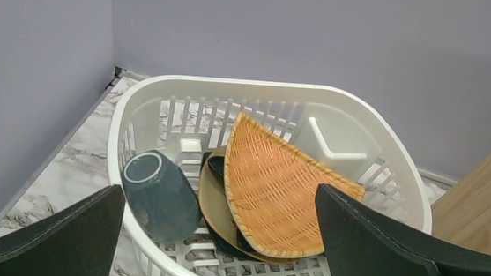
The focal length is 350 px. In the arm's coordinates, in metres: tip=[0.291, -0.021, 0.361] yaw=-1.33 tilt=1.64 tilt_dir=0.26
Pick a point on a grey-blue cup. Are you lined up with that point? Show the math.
Grey-blue cup: pixel (161, 197)
Where the gripper would land if it went straight down: below the image
Offset right in the image ≈ -0.028 m
Offset up in the image ≈ 0.148 m
Image right, in the arm's axes = (cos(yaw), sin(yaw)) = (cos(-1.33), sin(-1.33)) = (0.238, -0.971)
Image up, in the arm's axes = (-sin(yaw), cos(yaw)) = (0.971, 0.238)
Move = offset right · image right + offset up · image up = -0.028 · (0.238, -0.971) + 0.148 · (0.971, 0.238) = (0.137, 0.062) m
New position = tip + move = (0.291, -0.021) + (0.137, 0.062) = (0.428, 0.041) m
Distance to move = √(0.137² + 0.062²) = 0.150 m
Lined up (within 0.02 m)? 0.150 ≥ 0.02, so no
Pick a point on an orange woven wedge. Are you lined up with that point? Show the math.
Orange woven wedge: pixel (272, 180)
Where the gripper would land if it went straight down: below the image
Offset right in the image ≈ 0.130 m
Offset up in the image ≈ 0.242 m
Image right, in the arm's axes = (cos(yaw), sin(yaw)) = (cos(-1.33), sin(-1.33)) = (0.238, -0.971)
Image up, in the arm's axes = (-sin(yaw), cos(yaw)) = (0.971, 0.238)
Move = offset right · image right + offset up · image up = 0.130 · (0.238, -0.971) + 0.242 · (0.971, 0.238) = (0.266, -0.069) m
New position = tip + move = (0.291, -0.021) + (0.266, -0.069) = (0.557, -0.090) m
Distance to move = √(0.266² + (-0.069)²) = 0.275 m
Lined up (within 0.02 m)? 0.275 ≥ 0.02, so no
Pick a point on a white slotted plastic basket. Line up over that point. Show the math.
White slotted plastic basket: pixel (181, 116)
Where the gripper would land if it went straight down: below the image
Offset right in the image ≈ -0.021 m
Offset up in the image ≈ 0.326 m
Image right, in the arm's axes = (cos(yaw), sin(yaw)) = (cos(-1.33), sin(-1.33)) = (0.238, -0.971)
Image up, in the arm's axes = (-sin(yaw), cos(yaw)) = (0.971, 0.238)
Move = offset right · image right + offset up · image up = -0.021 · (0.238, -0.971) + 0.326 · (0.971, 0.238) = (0.312, 0.098) m
New position = tip + move = (0.291, -0.021) + (0.312, 0.098) = (0.603, 0.077) m
Distance to move = √(0.312² + 0.098²) = 0.327 m
Lined up before the move (within 0.02 m)? 0.327 ≥ 0.02, so no
